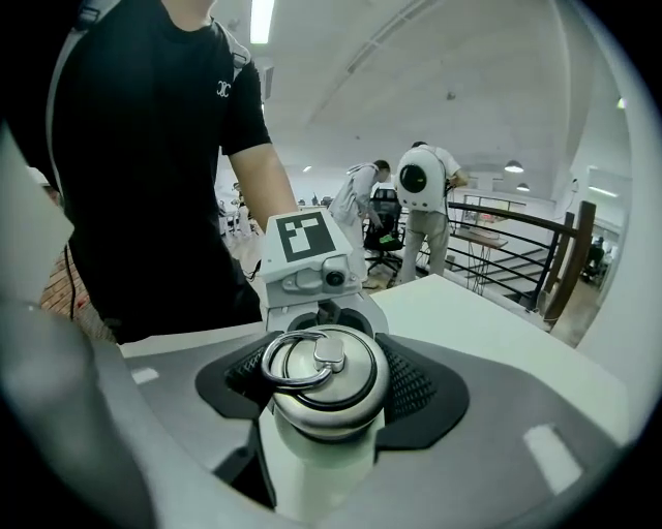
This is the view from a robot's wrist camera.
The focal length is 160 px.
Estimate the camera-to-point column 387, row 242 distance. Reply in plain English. The distance from the camera to point column 387, row 242 is 195 centimetres.
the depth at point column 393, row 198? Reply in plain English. The distance from the camera to point column 393, row 198 is 210 centimetres.
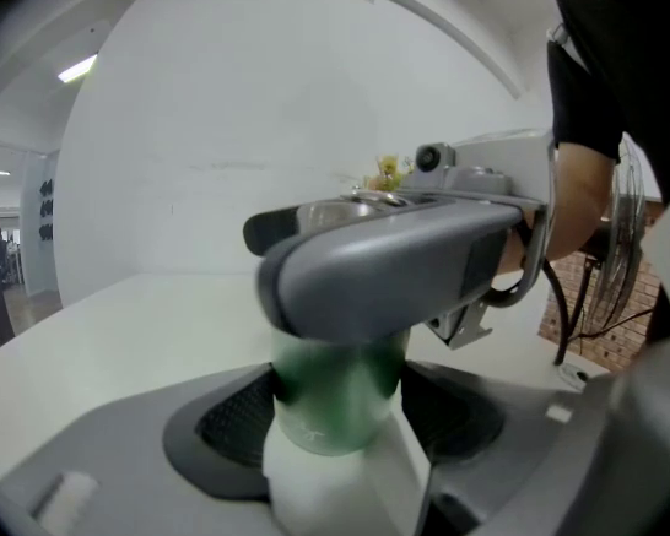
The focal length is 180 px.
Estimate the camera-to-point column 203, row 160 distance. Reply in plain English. The distance from the camera to point column 203, row 160 is 37 centimetres.
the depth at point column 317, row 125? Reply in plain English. The distance from the camera to point column 317, row 125 is 44 centimetres.
